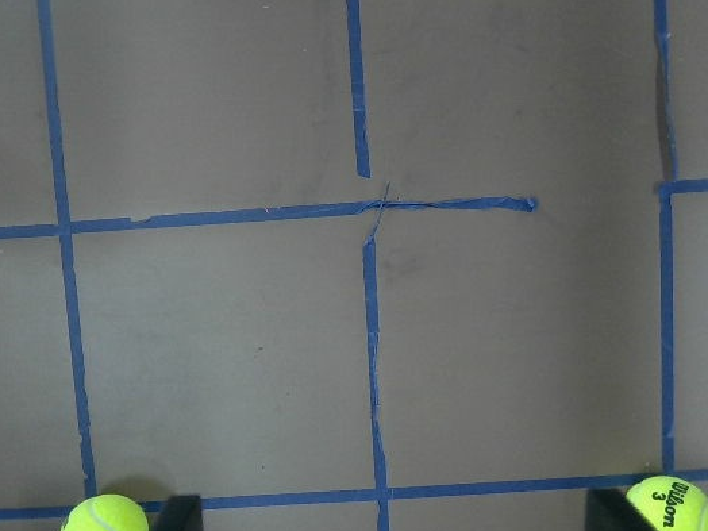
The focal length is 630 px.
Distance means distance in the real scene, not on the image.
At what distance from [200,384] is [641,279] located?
1.199 ft

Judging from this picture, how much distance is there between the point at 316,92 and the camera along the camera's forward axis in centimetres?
49.4

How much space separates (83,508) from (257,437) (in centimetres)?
14.3

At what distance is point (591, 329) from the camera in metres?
0.51

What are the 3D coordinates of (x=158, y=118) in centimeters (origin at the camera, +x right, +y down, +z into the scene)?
(-15.4, -11.6, 49.5)

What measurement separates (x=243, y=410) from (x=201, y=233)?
149 millimetres

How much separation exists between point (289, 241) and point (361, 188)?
0.232 feet

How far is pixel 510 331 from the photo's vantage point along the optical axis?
50.8 cm

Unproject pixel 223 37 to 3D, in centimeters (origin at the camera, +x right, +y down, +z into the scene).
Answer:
(-10.2, -17.8, 49.1)

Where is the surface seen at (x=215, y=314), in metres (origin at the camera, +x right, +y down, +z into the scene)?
(-0.112, 0.039, 0.506)

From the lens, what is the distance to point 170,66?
492mm

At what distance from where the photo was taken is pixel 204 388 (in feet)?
1.67

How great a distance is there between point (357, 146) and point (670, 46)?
254 mm

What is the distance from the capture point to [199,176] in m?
0.50

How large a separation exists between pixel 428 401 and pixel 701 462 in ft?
0.76

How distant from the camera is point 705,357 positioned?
1.672ft

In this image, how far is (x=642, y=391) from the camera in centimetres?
51.1

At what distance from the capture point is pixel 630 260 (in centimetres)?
50.4
